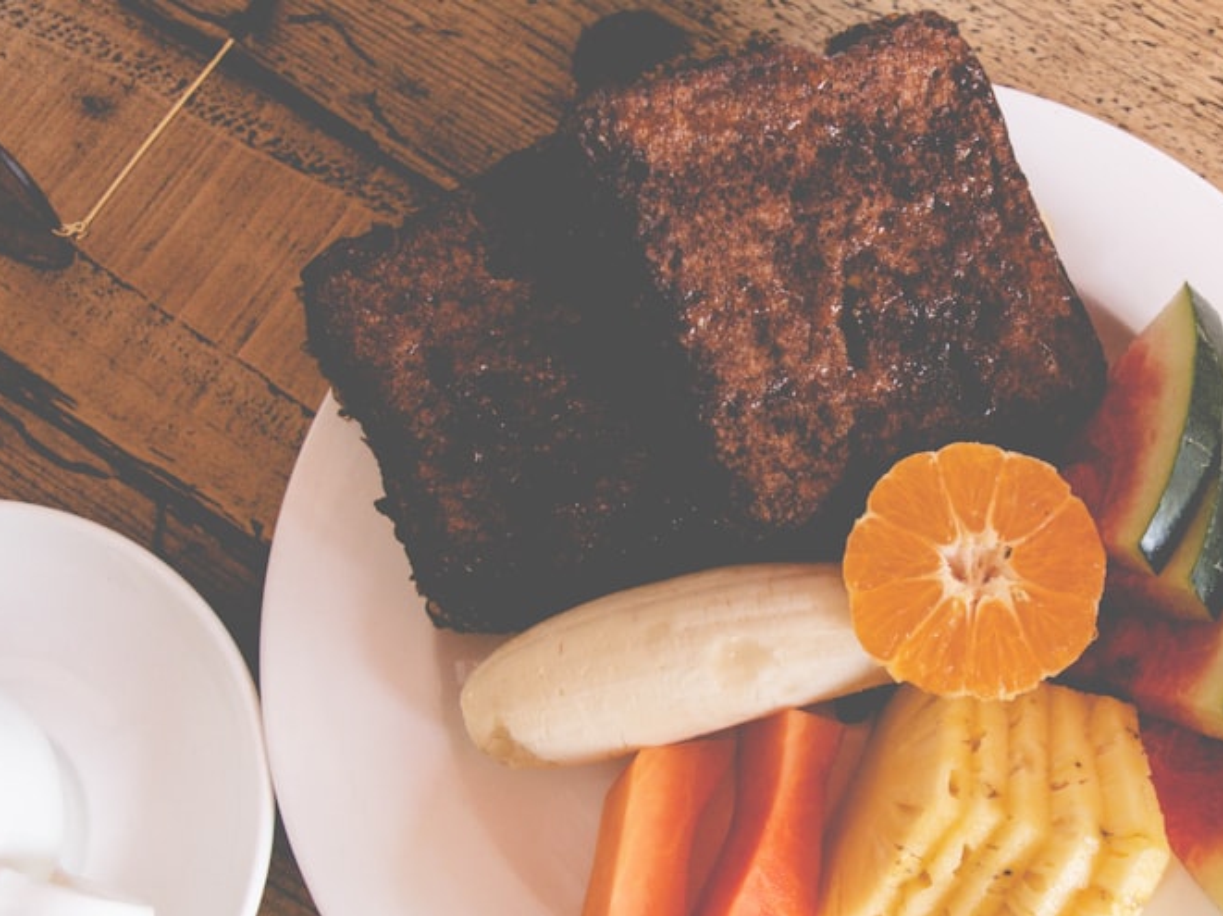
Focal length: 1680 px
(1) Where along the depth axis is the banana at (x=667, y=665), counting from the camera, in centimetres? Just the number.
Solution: 37.9
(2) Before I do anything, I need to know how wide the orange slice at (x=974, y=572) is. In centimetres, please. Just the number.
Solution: 5.6
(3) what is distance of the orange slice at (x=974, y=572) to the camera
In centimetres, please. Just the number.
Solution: 36.9
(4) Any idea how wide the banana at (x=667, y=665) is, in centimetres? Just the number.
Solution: 3.6
